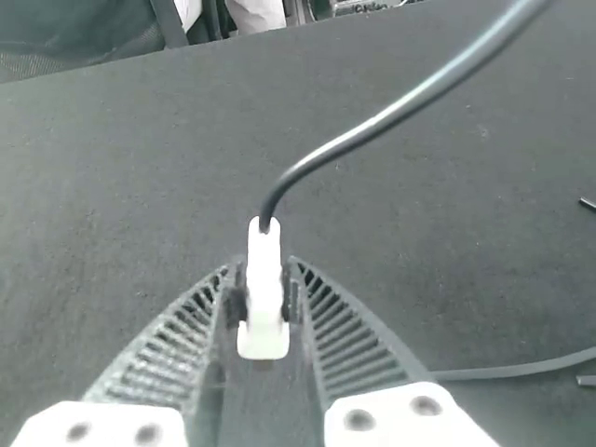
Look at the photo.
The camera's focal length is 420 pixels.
* **depth of the small white plug @ <263, 307> (cm):** 12.5
* **estimated depth of the spot at pixel <108, 214> (cm):** 29.9
* **depth of the spot at pixel <256, 112> (cm):** 33.2
* **spatial distance the small white plug @ <263, 307> to the spot at pixel <300, 146> (cm):** 19.5
* **range to the spot at pixel <543, 133> (cm):** 27.4
* **line length the spot at pixel <465, 399> to the spot at pixel <108, 214> (cm):** 24.9
* **the spot at pixel <141, 352> / the spot at pixel <256, 112> distance (cm):** 26.6
* **the spot at pixel <465, 399> distance to camera (cm):** 19.8
